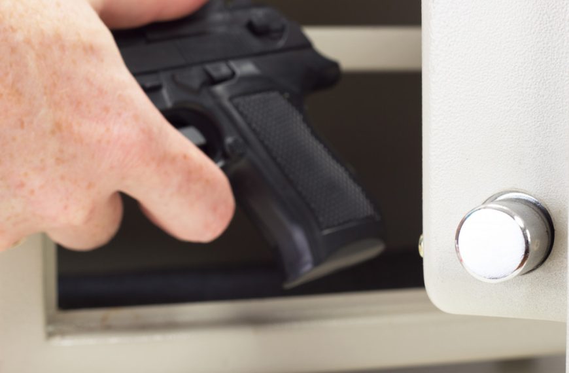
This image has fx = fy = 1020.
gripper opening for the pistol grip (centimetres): 5
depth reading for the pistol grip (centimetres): 51
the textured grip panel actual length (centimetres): 8
